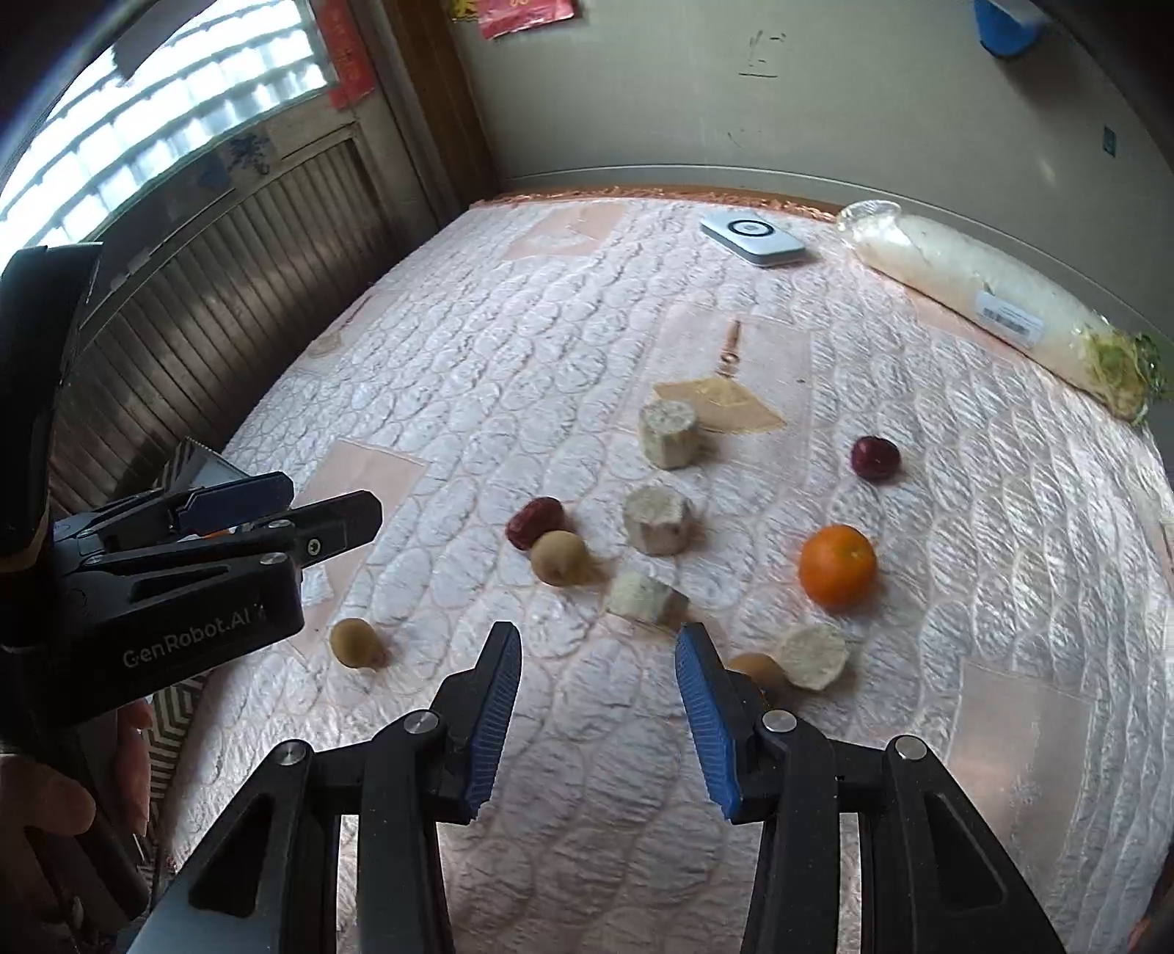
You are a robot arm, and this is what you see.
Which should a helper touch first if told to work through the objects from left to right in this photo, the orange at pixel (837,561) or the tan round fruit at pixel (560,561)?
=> the tan round fruit
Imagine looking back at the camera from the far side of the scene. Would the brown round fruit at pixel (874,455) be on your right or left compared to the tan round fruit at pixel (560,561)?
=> left
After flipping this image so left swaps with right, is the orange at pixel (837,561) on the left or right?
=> left
